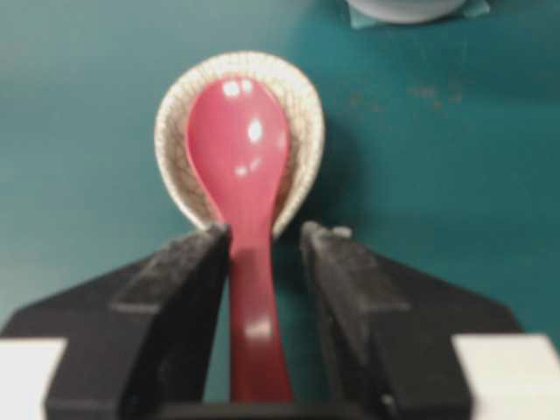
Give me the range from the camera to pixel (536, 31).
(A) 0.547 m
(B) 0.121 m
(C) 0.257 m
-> C
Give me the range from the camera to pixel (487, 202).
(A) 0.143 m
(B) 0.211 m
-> B
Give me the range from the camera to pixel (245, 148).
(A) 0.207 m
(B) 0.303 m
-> A
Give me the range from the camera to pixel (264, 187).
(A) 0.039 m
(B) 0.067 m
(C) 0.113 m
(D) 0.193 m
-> D
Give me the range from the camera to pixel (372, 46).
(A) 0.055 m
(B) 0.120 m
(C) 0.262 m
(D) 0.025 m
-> C
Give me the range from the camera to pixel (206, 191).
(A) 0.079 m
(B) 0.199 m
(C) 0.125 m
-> B
